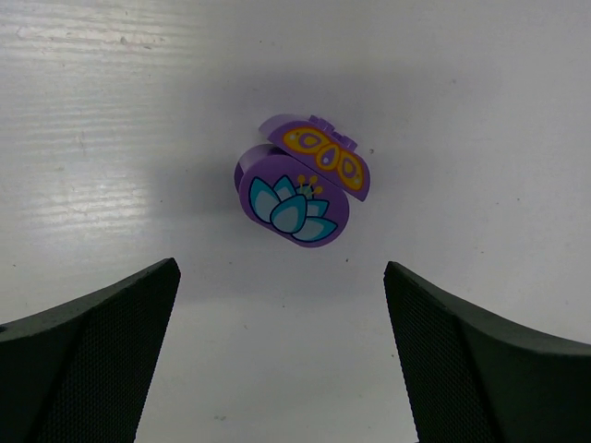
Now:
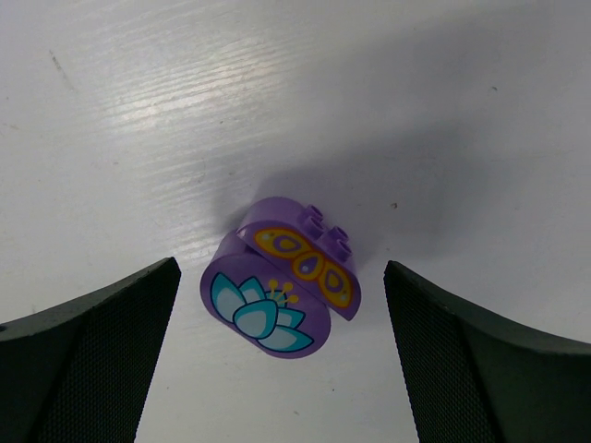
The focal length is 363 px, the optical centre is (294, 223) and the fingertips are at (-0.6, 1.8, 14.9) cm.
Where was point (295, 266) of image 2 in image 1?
[318, 159]
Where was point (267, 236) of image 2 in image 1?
[293, 136]
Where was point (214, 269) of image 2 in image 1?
[251, 174]
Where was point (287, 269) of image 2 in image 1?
[312, 163]
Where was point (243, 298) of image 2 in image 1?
[277, 197]
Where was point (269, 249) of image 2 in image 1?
[296, 148]
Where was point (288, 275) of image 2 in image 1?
[313, 169]
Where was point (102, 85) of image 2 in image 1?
out of view
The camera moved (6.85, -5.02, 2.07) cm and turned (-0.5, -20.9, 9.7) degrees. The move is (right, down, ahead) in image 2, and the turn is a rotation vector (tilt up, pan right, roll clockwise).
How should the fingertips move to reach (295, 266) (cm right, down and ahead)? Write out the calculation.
Same point in image 1: (318, 159)
Lens distortion: small
With the camera's turn undone = (318, 159) rotated by (0.5, 20.9, -9.7) degrees = (447, 134)
Parallax in x = 447 - 295 = 152 px
Pixels from centre = 447 - 294 = 153 px
Depth = (focal length * move right - pixels from centre * move ahead) / parallax = (363 * 6.85 - 153 * 2.07) / 152 = (2486.55 - 316.71) / 152 = 2169.84 / 152 = 14.3 cm
Right of the camera = (x - centre x) * depth / focal length = (295 - 294) * 14.3 / 363 = 0.0 cm
Down from the camera = (y - centre y) * depth / focal length = (266 - 223) * 14.3 / 363 = 1.7 cm
From the fingertips = (right, down, depth) - fingertips = (0.0, 1.7, 14.3) - (-0.6, 1.8, 14.9) = (0.6, -0.1, -0.6) cm
Is that point where the fingertips would close? yes
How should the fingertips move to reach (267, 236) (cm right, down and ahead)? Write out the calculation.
Same point in image 1: (293, 136)
Lens distortion: small
With the camera's turn undone = (293, 136) rotated by (0.5, 20.9, -9.7) degrees = (414, 117)
Parallax in x = 414 - 267 = 147 px
Pixels from centre = 414 - 294 = 120 px
Depth = (focal length * move right - pixels from centre * move ahead) / parallax = (363 * 6.85 - 120 * 2.07) / 147 = (2486.55 - 248.4) / 147 = 2238.15 / 147 = 15.2 cm
Right of the camera = (x - centre x) * depth / focal length = (267 - 294) * 15.2 / 363 = -1.1 cm
Down from the camera = (y - centre y) * depth / focal length = (236 - 223) * 15.2 / 363 = 0.5 cm
From the fingertips = (right, down, depth) - fingertips = (-1.1, 0.5, 15.2) - (-0.6, 1.8, 14.9) = (-0.5, -1.3, 0.3) cm
Is that point where the fingertips would close? maybe
